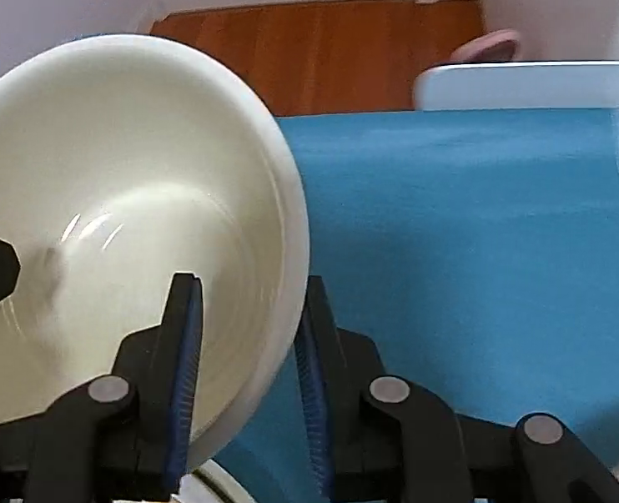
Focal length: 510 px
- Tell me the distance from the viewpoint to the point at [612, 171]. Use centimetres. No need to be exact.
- Roughly 25cm
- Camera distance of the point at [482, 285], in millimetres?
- Roughly 248mm
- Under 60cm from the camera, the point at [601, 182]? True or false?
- True
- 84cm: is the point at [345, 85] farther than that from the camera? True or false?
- True
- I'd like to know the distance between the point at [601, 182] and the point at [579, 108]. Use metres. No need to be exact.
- Roughly 0.05m
